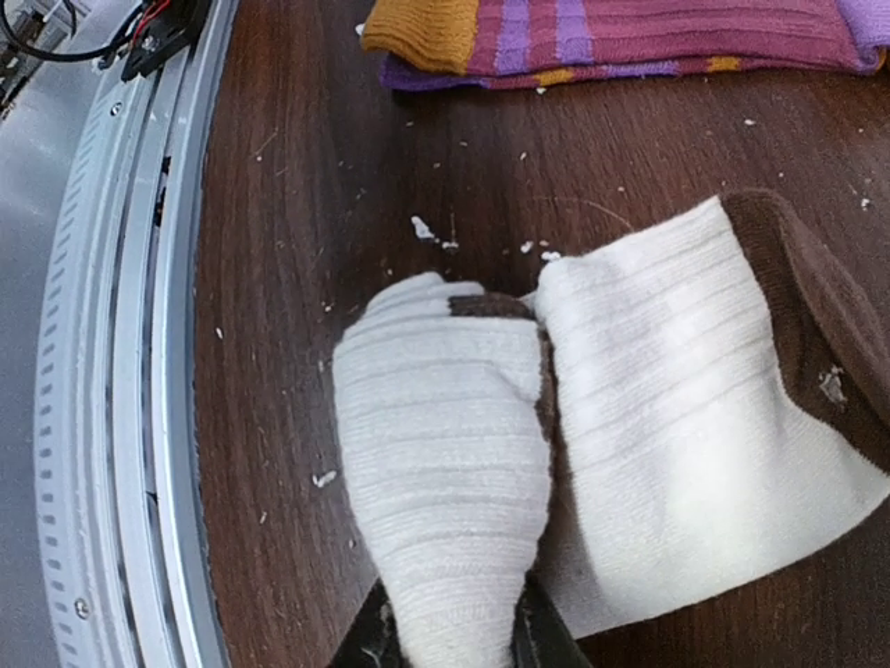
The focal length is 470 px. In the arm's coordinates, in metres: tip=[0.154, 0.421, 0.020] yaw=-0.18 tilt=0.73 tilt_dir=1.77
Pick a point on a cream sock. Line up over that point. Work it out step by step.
Cream sock: pixel (442, 444)
Where the gripper would land: (459, 585)
Error right in the picture ≈ 0.005 m, ignoring height (the point only appears left of the landing spot because of the viewpoint)
Error up in the picture ≈ 0.030 m
Picture right, in the arm's axes = (cos(yaw), sin(yaw)) = (cos(-0.18), sin(-0.18)) = (0.984, -0.179)
Picture up, in the arm's axes = (-sin(yaw), cos(yaw)) = (0.179, 0.984)
Move = error right * picture right + error up * picture up = 0.005 * (0.984, -0.179) + 0.030 * (0.179, 0.984) = (0.010, 0.029) m
Goal = tip + move = (0.154, 0.421) + (0.010, 0.029) = (0.164, 0.450) m
Length of the move = sqrt(0.010^2 + 0.029^2) = 0.031 m
Lined up already (within 0.02 m)? 0.031 >= 0.02, so no
